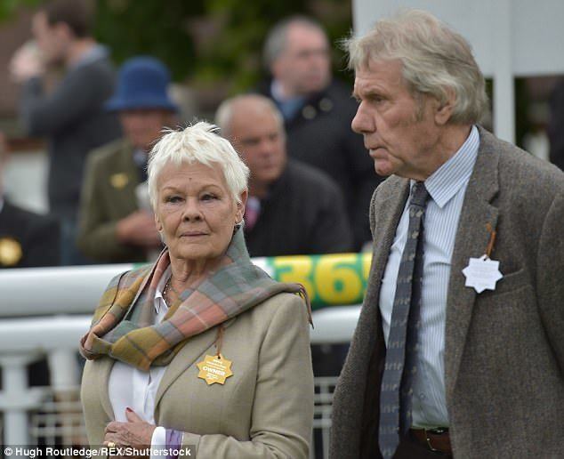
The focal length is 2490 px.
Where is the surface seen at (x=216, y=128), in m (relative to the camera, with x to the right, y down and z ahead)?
(-0.20, -0.31, 7.54)

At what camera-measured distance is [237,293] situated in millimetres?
7137

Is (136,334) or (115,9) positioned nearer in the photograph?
(136,334)

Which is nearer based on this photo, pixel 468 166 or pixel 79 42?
pixel 468 166

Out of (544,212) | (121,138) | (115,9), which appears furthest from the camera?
(115,9)

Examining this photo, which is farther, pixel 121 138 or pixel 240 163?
pixel 121 138

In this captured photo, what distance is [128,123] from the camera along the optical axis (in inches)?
563

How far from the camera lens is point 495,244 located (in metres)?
6.95

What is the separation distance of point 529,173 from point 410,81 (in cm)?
43

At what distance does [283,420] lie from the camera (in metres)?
6.94

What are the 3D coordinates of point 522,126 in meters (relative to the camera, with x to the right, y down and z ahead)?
(2.11, -0.90, 21.87)

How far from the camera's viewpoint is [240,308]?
7070 millimetres

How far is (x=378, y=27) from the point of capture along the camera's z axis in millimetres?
7246

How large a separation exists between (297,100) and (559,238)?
8284 millimetres

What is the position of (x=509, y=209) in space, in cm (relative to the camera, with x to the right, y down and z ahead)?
(63, -6, 692)

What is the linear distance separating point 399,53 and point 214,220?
73cm

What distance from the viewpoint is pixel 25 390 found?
9.43m

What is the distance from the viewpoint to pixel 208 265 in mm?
7383

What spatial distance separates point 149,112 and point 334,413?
22.3ft

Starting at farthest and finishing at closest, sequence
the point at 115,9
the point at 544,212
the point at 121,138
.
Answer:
the point at 115,9
the point at 121,138
the point at 544,212

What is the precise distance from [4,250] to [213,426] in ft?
17.7

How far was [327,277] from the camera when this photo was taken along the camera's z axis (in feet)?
31.2

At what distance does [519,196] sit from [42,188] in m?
20.0
